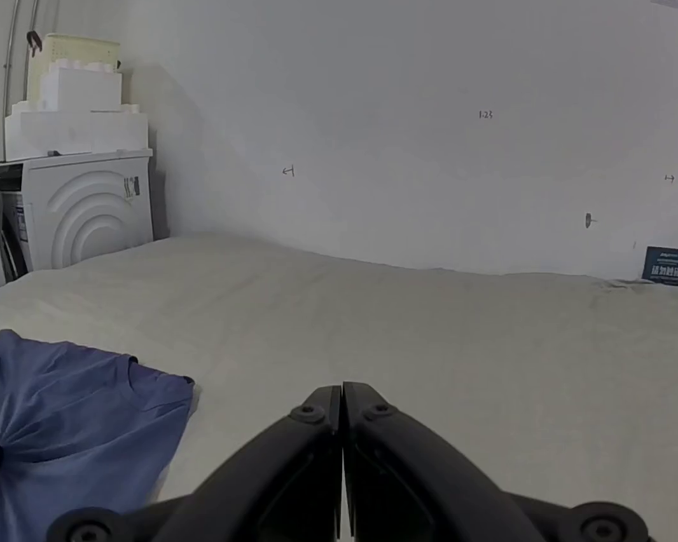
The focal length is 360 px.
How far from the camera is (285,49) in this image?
1075mm

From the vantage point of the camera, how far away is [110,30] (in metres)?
1.353

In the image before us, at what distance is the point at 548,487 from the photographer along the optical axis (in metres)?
0.311

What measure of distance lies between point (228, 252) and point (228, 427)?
0.793 meters

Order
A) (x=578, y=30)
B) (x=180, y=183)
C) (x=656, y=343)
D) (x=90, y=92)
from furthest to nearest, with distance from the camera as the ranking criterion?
(x=180, y=183) > (x=90, y=92) > (x=578, y=30) > (x=656, y=343)

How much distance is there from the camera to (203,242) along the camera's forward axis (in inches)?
48.12

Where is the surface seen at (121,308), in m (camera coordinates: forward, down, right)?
(0.686, 0.090, -0.463)

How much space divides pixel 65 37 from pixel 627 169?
80.39 inches

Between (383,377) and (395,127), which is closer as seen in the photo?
(383,377)

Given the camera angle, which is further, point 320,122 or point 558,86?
point 320,122

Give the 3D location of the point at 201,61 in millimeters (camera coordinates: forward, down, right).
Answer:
(1209, -817, -556)

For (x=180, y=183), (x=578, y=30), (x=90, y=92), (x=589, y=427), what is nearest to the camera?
(x=589, y=427)

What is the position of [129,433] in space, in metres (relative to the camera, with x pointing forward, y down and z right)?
(0.378, 0.208, -0.259)

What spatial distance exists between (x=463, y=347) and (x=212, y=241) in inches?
37.76

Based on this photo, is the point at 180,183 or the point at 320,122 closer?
the point at 320,122

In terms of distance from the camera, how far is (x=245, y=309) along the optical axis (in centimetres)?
74.3

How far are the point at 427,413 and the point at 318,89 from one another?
102.3 centimetres

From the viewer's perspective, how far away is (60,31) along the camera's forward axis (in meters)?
1.302

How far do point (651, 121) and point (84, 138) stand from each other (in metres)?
1.857

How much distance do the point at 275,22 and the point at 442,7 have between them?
58.5 centimetres

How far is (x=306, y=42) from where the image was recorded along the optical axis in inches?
41.13

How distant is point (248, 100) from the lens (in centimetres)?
118.6

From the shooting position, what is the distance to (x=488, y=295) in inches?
32.97
